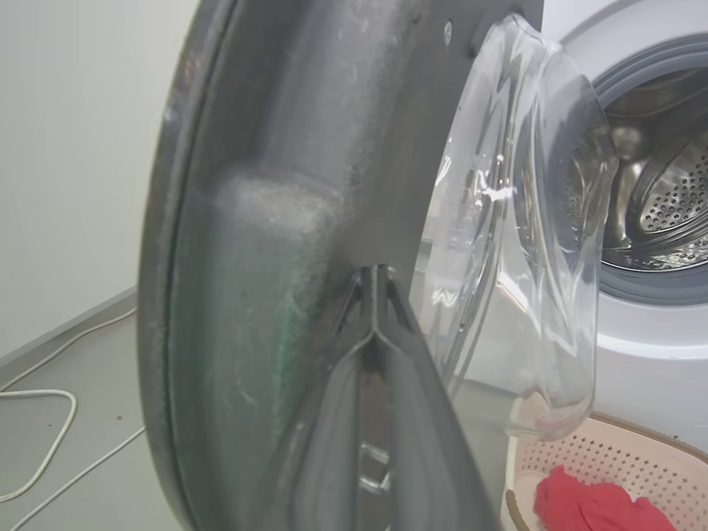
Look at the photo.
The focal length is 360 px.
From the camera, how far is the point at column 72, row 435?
In this image, the depth of the point at column 72, row 435 is roughly 70.0 centimeters.
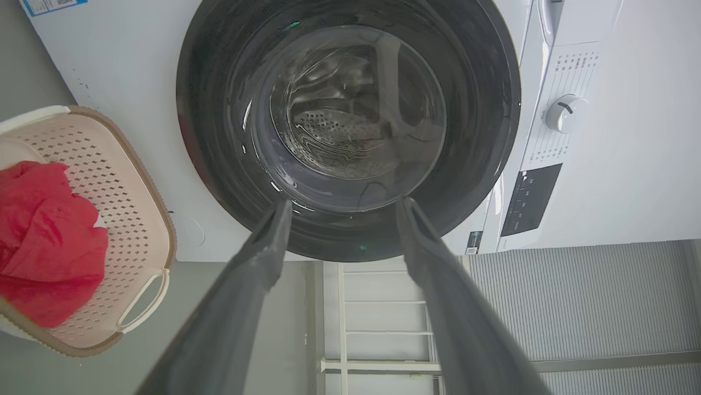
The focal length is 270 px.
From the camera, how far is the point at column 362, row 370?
In this image, the depth of the point at column 362, row 370 is roughly 157.0 centimeters.
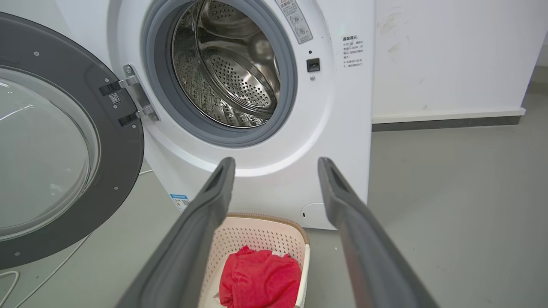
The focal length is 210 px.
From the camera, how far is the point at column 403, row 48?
In this image, the depth of the point at column 403, row 48 is roughly 81.2 centimeters.
